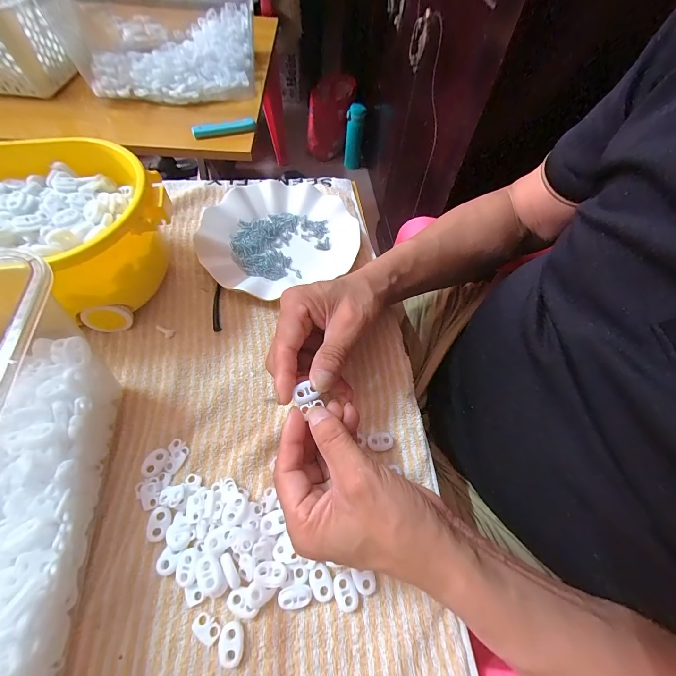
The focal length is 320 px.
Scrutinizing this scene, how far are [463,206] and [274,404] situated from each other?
0.301 m

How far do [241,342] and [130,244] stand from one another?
125mm

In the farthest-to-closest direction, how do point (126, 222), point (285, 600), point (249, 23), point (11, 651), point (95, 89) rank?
point (249, 23)
point (95, 89)
point (126, 222)
point (285, 600)
point (11, 651)

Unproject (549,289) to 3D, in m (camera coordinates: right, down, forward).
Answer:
(0.170, -0.039, 0.261)

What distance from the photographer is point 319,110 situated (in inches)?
48.87

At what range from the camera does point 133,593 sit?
22.1 centimetres

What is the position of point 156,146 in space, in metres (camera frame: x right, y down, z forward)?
(-0.276, -0.292, 0.493)

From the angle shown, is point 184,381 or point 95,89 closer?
point 184,381

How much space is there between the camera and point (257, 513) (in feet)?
0.794

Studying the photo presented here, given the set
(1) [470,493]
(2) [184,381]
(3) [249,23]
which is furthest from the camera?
(3) [249,23]

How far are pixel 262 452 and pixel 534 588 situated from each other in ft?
0.665

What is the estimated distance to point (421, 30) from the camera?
60.4 cm

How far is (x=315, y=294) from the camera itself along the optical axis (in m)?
0.252

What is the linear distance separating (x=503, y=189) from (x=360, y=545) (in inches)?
15.49

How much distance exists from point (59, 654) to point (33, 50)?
738mm

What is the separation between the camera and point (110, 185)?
1.053 ft

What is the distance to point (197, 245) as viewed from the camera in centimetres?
35.5

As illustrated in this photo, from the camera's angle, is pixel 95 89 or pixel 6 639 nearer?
pixel 6 639

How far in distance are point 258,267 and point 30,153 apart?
0.228m

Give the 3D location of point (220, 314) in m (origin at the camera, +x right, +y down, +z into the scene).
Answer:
(-0.123, -0.025, 0.339)

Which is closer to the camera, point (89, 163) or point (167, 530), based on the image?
point (167, 530)

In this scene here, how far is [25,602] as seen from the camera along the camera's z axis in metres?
0.176

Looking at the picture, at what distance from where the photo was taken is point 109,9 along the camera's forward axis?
67.0cm
